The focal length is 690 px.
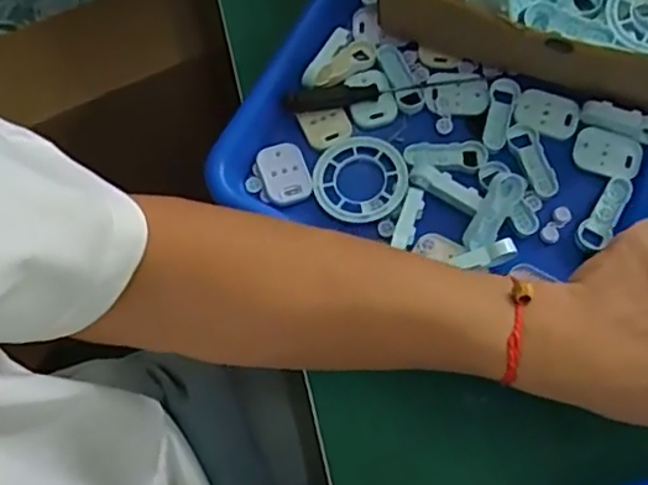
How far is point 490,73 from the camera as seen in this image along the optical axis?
438 mm

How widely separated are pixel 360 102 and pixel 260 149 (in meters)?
0.07

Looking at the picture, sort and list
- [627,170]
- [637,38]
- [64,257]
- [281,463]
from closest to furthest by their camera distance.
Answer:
[64,257] < [637,38] < [627,170] < [281,463]

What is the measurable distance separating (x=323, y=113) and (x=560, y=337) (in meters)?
0.22

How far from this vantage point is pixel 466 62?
44.6cm

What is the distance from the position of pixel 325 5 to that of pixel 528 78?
0.14m

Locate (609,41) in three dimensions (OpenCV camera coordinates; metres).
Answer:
(0.154, -0.109, 0.371)

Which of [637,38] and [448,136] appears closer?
[637,38]

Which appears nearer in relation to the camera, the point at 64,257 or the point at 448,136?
the point at 64,257

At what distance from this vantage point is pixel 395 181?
0.42 meters

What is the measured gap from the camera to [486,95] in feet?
1.43

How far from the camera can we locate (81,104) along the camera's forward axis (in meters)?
0.66

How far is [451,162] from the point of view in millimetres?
424

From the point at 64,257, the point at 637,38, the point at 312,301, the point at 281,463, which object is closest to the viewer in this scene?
the point at 64,257

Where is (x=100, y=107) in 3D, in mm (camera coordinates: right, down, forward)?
(-214, -130, 660)

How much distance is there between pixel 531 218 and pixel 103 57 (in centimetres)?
47.9

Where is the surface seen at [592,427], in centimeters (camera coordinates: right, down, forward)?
(15.9, 10.9, 40.5)

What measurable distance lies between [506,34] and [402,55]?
0.257 feet

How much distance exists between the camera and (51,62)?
0.69 metres

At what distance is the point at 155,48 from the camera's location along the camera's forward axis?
26.92 inches

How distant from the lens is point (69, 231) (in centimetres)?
24.3

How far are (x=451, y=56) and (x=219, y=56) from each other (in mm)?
288

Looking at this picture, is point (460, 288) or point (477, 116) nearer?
point (460, 288)
